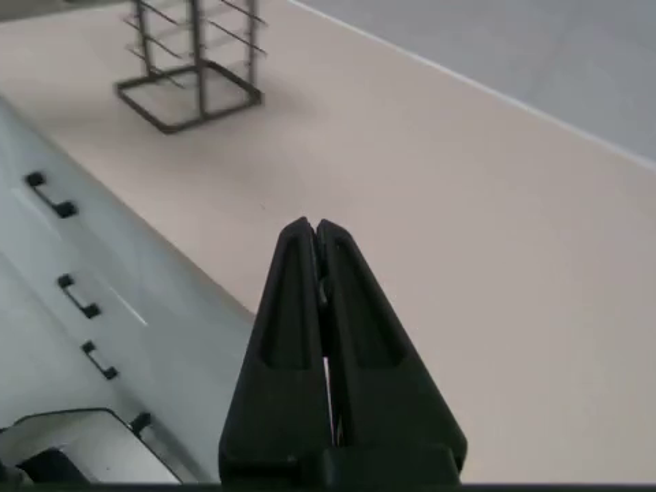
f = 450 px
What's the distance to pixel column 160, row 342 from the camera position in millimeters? The z-distance from the camera to pixel column 160, row 342 is 561 mm.
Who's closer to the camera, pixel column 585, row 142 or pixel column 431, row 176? Of pixel column 585, row 142 and pixel column 431, row 176, the shallower in depth is pixel column 431, row 176.
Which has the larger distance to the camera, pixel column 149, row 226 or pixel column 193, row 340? Seen from the camera, of pixel column 149, row 226 and pixel column 193, row 340 the further one is pixel column 193, row 340.
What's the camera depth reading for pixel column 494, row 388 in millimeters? The photo places pixel column 494, row 388 at a depth of 338 mm.
